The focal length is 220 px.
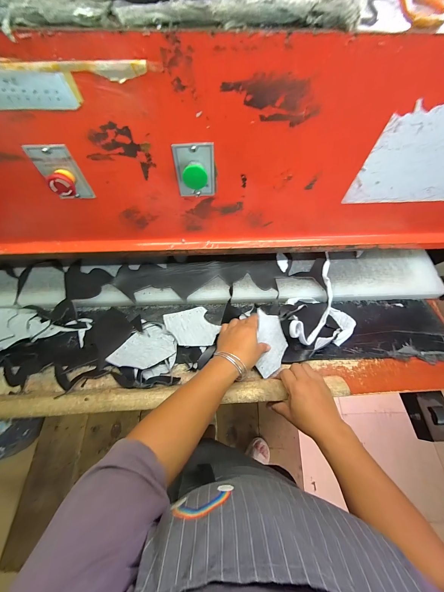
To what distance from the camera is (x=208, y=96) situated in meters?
0.276

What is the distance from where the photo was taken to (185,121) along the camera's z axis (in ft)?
0.979

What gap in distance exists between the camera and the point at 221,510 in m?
0.204

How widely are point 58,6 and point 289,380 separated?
1.793 feet

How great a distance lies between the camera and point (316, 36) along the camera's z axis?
0.234 m

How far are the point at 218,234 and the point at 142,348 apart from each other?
1.005 ft

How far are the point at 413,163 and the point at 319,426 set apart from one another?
0.455 metres

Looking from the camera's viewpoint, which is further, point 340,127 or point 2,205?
point 2,205

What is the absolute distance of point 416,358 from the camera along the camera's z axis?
1.594ft

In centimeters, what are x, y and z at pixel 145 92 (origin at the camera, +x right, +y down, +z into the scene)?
(-9.2, -24.6, 27.0)

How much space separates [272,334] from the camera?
1.618ft

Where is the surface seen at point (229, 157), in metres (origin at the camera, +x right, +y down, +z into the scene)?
(0.012, -0.215, 0.347)

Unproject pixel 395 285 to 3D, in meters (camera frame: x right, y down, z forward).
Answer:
(0.424, -0.026, 0.549)

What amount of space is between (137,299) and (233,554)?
449mm

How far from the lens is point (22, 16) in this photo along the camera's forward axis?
21.8 cm

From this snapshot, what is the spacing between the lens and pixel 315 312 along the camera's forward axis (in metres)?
0.525

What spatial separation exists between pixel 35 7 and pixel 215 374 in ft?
1.532

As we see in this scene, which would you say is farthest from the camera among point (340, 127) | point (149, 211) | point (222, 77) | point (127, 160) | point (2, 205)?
point (2, 205)

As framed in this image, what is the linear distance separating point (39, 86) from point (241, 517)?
0.498 meters

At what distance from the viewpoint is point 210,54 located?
241 millimetres

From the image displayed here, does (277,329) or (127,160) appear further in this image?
(277,329)

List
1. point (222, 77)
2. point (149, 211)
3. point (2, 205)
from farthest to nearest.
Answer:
point (2, 205)
point (149, 211)
point (222, 77)
